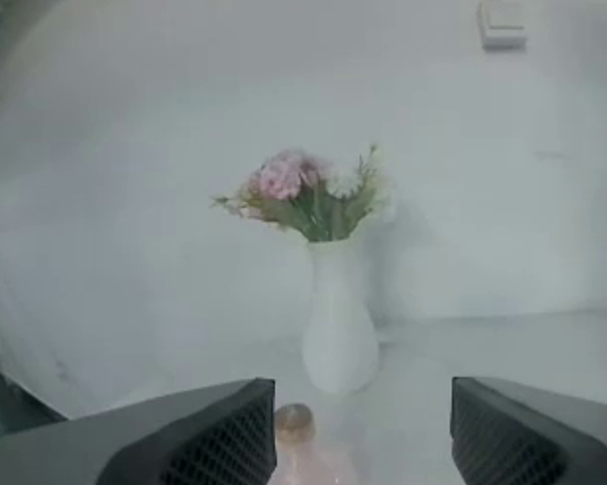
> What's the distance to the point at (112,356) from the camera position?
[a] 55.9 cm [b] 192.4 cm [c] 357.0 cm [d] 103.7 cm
d
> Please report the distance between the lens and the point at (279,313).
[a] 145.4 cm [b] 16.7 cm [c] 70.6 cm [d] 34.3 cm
c
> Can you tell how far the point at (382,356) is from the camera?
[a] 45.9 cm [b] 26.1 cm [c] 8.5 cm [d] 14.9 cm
a
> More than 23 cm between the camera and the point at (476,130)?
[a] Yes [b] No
a
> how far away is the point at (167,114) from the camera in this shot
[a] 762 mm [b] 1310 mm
a
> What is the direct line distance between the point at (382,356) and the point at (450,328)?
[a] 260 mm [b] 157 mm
b
